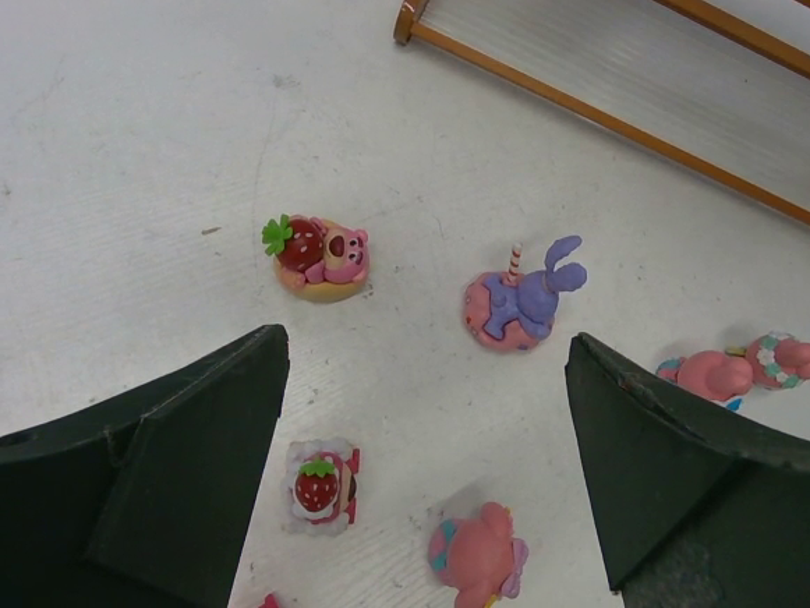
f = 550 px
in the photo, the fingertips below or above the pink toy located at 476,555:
above
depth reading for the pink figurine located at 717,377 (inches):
14
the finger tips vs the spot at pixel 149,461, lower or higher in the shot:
higher
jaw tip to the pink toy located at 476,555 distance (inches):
8
